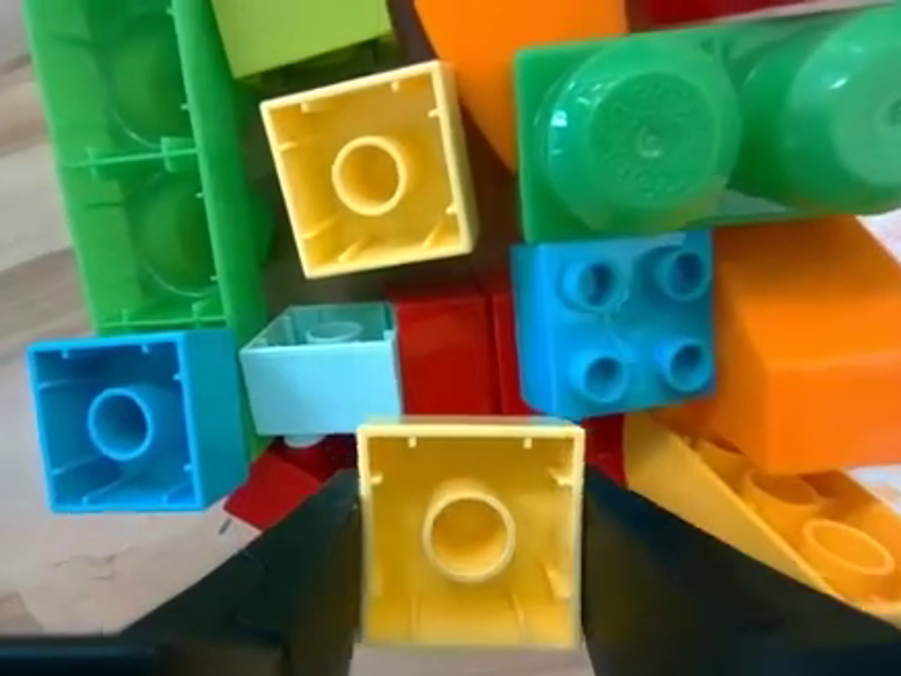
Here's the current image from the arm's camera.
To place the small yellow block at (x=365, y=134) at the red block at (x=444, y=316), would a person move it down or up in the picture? down
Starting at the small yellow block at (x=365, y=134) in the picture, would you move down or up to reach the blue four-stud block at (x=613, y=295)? down
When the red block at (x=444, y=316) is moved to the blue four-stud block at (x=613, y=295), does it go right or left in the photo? right
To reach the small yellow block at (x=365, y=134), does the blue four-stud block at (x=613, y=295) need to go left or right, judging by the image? left
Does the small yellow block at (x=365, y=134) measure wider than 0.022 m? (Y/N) Y
